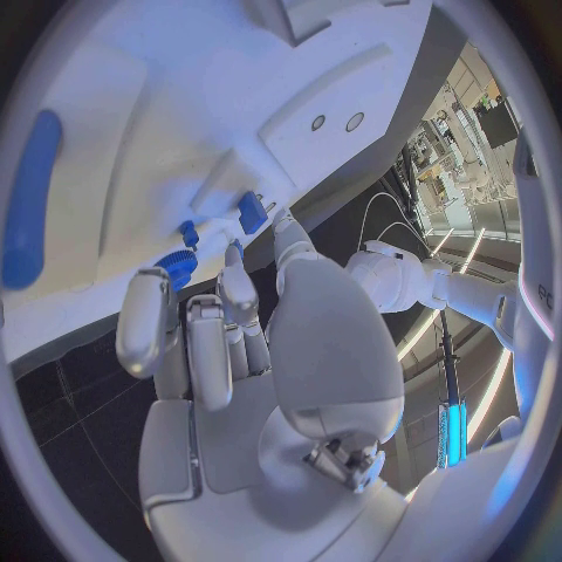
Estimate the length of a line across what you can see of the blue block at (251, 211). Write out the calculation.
True span ≈ 2.2 cm
Edge pixels: (240, 218), (263, 206)
Span in pixels = √((263 - 240)² + (218 - 206)²) = 26 px
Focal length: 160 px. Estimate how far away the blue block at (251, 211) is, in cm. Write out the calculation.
Depth = focal length · true span / span in pixels = 160 · 2.2 / 26 = 13.5 cm
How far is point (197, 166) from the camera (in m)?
0.083
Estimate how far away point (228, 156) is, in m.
0.091
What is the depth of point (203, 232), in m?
0.154
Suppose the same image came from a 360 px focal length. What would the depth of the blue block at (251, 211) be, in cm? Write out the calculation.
Depth = focal length · true span / span in pixels = 360 · 2.2 / 26 = 30.5 cm
